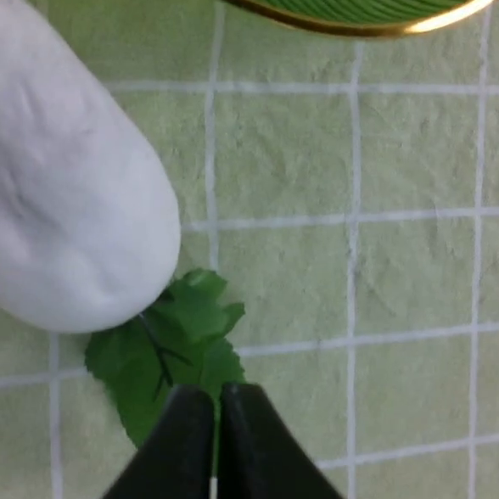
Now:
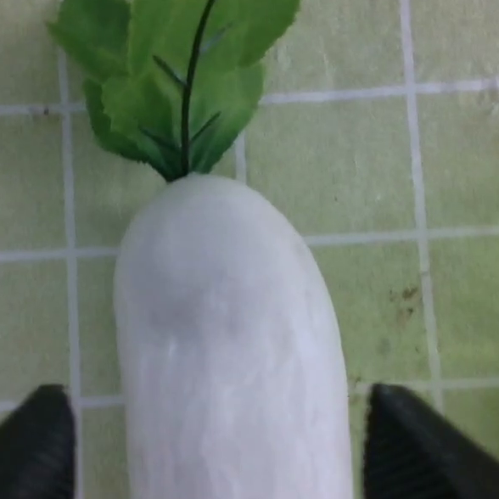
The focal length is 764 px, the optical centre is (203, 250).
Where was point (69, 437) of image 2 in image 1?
on the gripper
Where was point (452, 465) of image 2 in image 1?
on the gripper
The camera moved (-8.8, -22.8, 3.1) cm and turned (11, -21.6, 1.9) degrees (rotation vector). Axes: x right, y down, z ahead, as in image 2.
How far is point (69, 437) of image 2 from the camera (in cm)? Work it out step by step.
In image 1: it moves with the camera, so can't triangulate
Depth ≈ 11.2 cm
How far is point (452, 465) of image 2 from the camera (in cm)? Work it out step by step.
In image 1: it moves with the camera, so can't triangulate
Depth ≈ 8.9 cm
